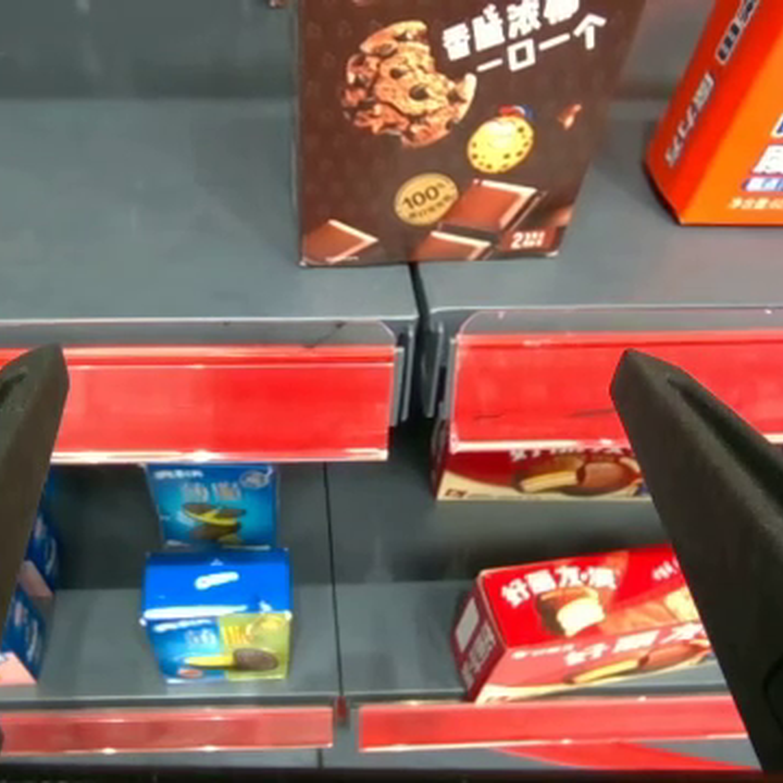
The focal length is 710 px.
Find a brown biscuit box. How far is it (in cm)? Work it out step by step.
Location: (455, 88)
Edges: (299, 132), (599, 132)
Apparent size = 599 - 299 = 300 px
Real size ~ 8.3 cm
Depth = focal length * real size / apparent size = 710 * 8.3 / 300 = 19.6 cm
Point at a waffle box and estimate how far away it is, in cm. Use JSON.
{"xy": [575, 620], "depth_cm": 43.4}
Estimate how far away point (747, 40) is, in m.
0.198
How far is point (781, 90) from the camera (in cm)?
19.9
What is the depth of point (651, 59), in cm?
30.6
